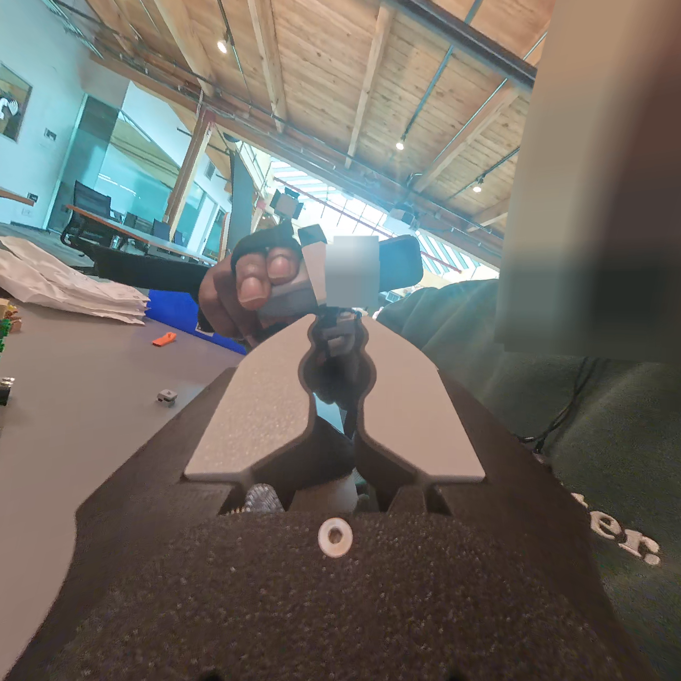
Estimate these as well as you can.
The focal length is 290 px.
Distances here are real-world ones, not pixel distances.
Going straight from pixel (x=372, y=510) to pixel (x=280, y=415) covers 265mm.
Measured from the camera, pixel (x=46, y=588) is 147mm away.
In the depth comparison of pixel (x=280, y=415) and pixel (x=176, y=330), the closer one is pixel (x=280, y=415).
Out of pixel (x=206, y=36) and pixel (x=662, y=433), closest to the camera is pixel (x=662, y=433).
Of pixel (x=372, y=510) and pixel (x=478, y=77), the more remote from the camera is pixel (x=478, y=77).
The Euclidean distance from pixel (x=206, y=36) to pixel (x=176, y=330) measures 5157mm.
